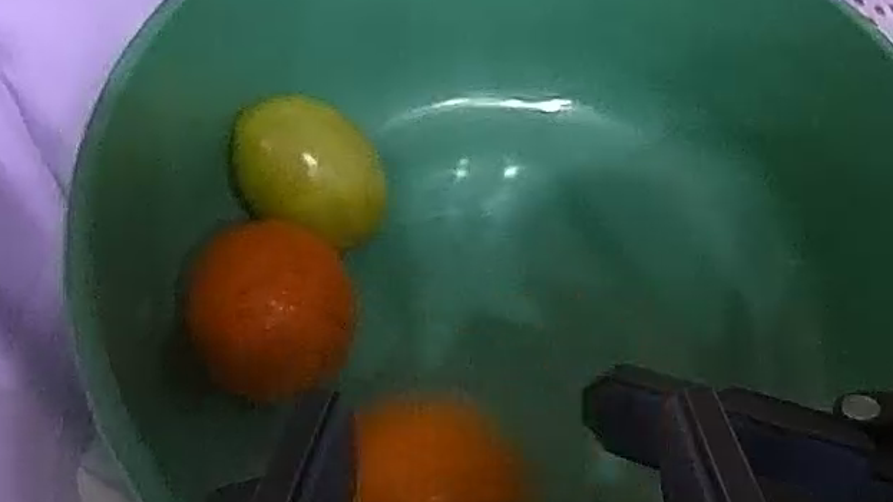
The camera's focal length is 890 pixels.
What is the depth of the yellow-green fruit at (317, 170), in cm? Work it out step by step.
True size ≈ 4.2 cm
Endpoints: (232, 138), (386, 196)
Size in the image = sqrt((386 - 232)^2 + (196 - 138)^2) = 165 px
Depth = focal length * true size / size in the image = 890 * 4.2 / 165 = 22.7 cm
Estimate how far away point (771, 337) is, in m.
0.243
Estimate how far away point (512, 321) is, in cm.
23.5
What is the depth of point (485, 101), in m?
0.259
